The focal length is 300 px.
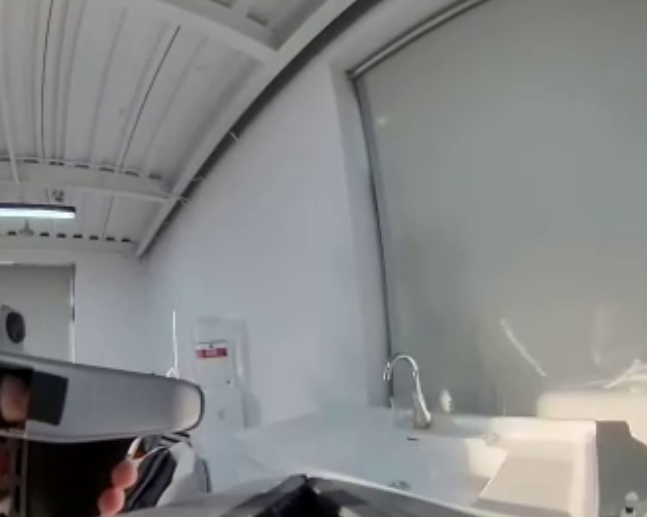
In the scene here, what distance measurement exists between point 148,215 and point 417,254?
10.782 ft

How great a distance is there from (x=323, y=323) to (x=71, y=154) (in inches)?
97.14

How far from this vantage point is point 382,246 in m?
1.265

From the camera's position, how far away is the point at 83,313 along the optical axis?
3197mm

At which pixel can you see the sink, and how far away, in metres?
(486, 449), 0.587 metres

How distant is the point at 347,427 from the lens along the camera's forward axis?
35.30 inches

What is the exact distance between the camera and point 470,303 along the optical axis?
95.4cm

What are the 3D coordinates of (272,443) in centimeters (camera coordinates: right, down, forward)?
(-16.2, 56.1, 78.6)

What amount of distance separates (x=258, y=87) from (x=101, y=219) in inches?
105.51

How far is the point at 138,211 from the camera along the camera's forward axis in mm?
3171

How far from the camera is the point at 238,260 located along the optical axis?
184.5 cm

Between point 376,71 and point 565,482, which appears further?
point 376,71

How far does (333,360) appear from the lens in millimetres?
1158

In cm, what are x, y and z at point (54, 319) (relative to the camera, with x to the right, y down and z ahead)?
(-344.1, 56.8, 297.5)

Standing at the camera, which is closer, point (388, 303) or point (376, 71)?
point (388, 303)

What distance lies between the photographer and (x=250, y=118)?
1993 millimetres

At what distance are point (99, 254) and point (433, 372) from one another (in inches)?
170.69

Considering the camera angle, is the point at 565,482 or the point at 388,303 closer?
the point at 565,482
